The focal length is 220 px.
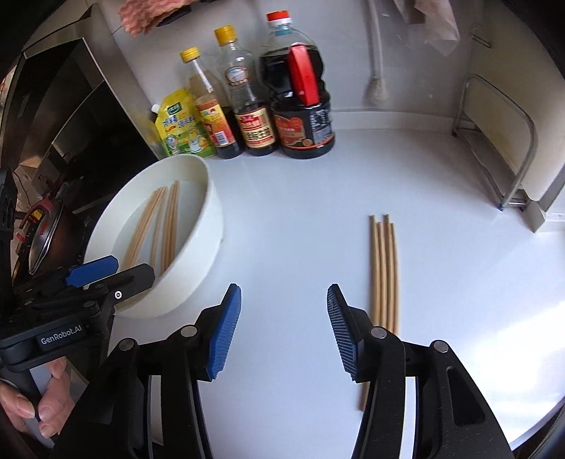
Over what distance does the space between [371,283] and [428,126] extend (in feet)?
1.228

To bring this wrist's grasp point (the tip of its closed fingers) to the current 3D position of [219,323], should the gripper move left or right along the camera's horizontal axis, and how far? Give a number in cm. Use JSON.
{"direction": "left", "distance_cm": 2.8}

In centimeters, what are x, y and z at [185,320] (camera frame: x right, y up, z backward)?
(-13.0, -10.5, -25.3)

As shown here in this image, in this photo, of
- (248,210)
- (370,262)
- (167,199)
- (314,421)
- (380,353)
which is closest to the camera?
(380,353)

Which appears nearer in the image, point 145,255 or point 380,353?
point 380,353

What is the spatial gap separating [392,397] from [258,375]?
0.196 m

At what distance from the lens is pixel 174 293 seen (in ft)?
0.741

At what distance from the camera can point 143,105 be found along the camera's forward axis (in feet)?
1.097

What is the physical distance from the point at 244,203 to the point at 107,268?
22.6 cm

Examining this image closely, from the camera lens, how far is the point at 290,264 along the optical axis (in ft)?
0.871

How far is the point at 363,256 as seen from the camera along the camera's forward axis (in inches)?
9.80

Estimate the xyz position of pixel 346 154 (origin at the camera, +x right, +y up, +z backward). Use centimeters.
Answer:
(11.1, 15.2, -35.0)

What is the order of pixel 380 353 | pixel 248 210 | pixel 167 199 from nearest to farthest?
pixel 380 353 → pixel 248 210 → pixel 167 199

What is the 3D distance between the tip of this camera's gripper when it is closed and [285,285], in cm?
12.5

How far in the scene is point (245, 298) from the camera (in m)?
0.255

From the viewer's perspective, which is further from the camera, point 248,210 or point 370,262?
point 248,210

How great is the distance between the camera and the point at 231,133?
372 millimetres

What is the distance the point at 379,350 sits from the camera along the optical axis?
6.7cm

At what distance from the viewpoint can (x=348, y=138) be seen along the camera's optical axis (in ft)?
1.228

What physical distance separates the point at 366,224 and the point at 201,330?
0.802 feet

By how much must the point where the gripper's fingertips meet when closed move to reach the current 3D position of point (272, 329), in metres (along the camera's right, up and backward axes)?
(-0.014, -0.062, -0.099)

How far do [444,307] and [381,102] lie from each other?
0.364m

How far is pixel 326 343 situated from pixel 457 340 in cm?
15.7

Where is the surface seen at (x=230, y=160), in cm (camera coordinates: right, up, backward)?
(-10.9, 16.4, -41.5)

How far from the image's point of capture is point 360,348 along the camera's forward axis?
0.070 metres

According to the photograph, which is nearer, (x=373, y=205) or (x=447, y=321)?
(x=447, y=321)

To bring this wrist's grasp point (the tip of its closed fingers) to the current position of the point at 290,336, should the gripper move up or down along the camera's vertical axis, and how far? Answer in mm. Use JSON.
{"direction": "down", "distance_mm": 67}
